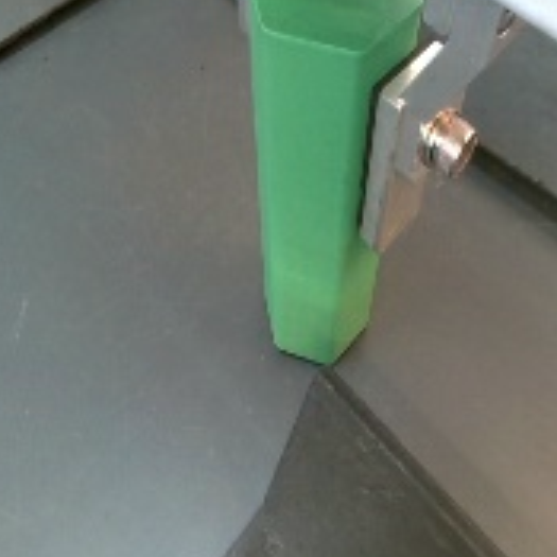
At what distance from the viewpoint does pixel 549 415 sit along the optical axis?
0.168 metres

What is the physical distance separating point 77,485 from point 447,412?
0.127 m

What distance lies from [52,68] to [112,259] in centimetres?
12.0

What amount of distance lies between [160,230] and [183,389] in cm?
6.1

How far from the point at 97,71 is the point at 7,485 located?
17.4 cm

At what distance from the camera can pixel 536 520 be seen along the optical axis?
153 millimetres

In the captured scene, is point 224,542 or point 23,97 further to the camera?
point 23,97

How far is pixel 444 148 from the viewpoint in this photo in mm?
111

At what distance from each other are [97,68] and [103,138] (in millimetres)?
46

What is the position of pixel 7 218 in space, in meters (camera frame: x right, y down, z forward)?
(-0.123, -0.021, 0.230)

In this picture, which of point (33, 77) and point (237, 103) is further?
point (33, 77)

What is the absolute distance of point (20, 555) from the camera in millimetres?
161

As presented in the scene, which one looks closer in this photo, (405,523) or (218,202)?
(405,523)

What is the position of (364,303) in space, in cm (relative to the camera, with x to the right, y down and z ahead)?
(3.1, 0.7, 17.9)

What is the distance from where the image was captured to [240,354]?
188mm

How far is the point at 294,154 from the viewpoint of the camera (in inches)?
5.22

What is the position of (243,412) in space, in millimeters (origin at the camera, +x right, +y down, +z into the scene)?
(-12, 35, 178)

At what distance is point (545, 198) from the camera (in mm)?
209

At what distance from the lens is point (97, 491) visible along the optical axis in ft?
0.553

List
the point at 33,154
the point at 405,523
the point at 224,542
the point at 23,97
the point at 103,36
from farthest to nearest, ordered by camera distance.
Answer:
1. the point at 103,36
2. the point at 23,97
3. the point at 33,154
4. the point at 224,542
5. the point at 405,523

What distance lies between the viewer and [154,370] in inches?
7.40

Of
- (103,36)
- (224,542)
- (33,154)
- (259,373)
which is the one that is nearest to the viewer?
(224,542)

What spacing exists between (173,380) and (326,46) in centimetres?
11.2
